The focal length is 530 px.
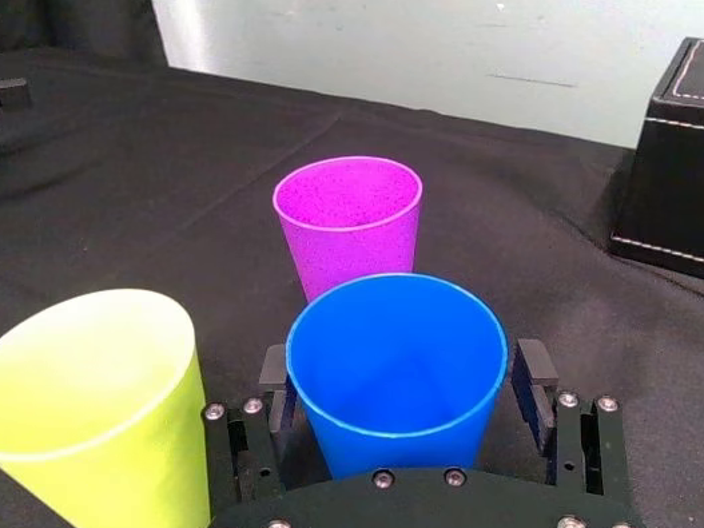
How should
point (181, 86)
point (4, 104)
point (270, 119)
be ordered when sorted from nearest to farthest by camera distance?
point (4, 104) < point (270, 119) < point (181, 86)

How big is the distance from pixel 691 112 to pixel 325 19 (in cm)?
68.2

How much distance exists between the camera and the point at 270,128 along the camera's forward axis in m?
0.490

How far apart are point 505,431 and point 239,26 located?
2.936 ft

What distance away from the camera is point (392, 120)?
1.586ft

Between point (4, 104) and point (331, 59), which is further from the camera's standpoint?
point (331, 59)

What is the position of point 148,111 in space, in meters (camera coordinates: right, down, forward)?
(-0.208, -0.157, 0.544)

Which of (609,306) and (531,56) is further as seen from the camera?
(531,56)

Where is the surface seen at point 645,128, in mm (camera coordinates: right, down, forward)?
(149, -69, 259)

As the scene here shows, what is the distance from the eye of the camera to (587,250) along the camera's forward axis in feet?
1.013

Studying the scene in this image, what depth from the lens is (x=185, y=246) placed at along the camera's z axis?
1.125 ft

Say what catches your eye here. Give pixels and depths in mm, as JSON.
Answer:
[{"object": "purple cup", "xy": [349, 230], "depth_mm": 194}, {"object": "yellow-green cup", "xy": [87, 423], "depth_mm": 189}, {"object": "blue cup", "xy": [396, 369], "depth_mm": 196}]

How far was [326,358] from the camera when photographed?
0.185 meters

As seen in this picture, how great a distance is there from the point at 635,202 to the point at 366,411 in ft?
0.632

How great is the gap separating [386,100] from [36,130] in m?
0.497

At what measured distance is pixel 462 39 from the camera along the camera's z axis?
708mm

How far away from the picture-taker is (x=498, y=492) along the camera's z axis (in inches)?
4.69

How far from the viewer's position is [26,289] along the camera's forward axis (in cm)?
31.9
